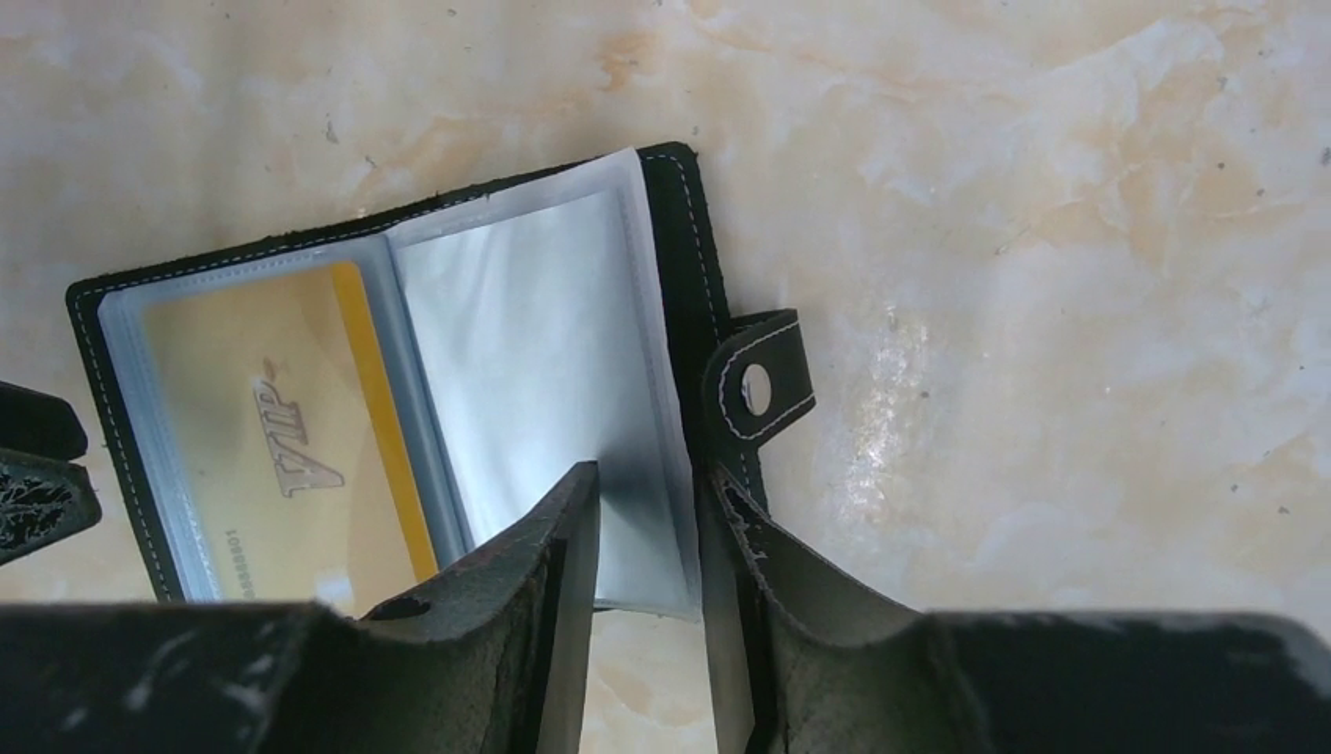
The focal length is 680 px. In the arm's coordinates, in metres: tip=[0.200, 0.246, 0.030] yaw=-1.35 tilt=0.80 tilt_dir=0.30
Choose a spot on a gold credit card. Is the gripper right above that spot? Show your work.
Gold credit card: at (266, 344)
Going straight down, the gripper lands at: (647, 475)
Offset right in the picture ~ -0.090 m
Offset up in the picture ~ 0.027 m
Picture right, in the arm's axes = (cos(yaw), sin(yaw)) = (cos(-1.35), sin(-1.35)) = (0.219, -0.976)
Picture up, in the arm's axes = (-sin(yaw), cos(yaw)) = (0.976, 0.219)
Move = offset right * picture right + offset up * picture up = -0.090 * (0.219, -0.976) + 0.027 * (0.976, 0.219) = (0.007, 0.094) m
Target = tip + move = (0.200, 0.246) + (0.007, 0.094) = (0.207, 0.340) m
Length of the move = sqrt(0.007**2 + 0.094**2) = 0.094 m
Lined up (within 0.02 m)? 0.094 >= 0.02, so no
